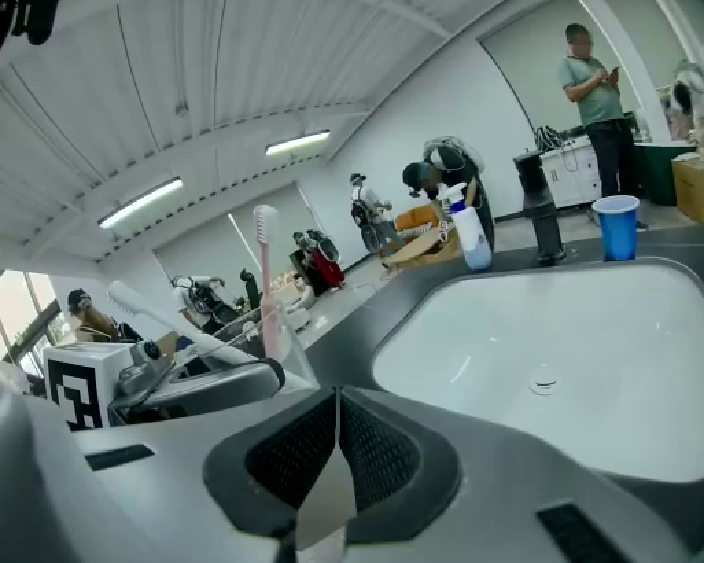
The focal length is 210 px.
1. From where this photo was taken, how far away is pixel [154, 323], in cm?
Approximately 293.8 cm.
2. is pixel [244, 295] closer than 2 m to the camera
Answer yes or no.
No.
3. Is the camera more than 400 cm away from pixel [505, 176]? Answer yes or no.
No.
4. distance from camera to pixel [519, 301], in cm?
Approximately 26.9 cm.
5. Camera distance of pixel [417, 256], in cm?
Approximately 190.4 cm.
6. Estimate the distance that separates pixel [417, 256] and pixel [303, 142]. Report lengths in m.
Approximately 2.613 m.
